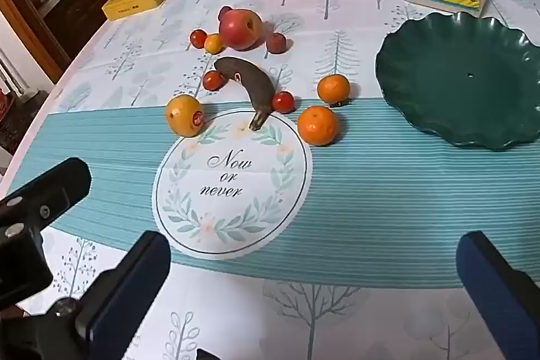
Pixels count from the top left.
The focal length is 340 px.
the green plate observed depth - 400 millimetres.
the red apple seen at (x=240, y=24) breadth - 71 millimetres.
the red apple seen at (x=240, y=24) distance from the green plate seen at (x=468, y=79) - 341 millimetres.
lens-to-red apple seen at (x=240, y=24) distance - 496 millimetres.
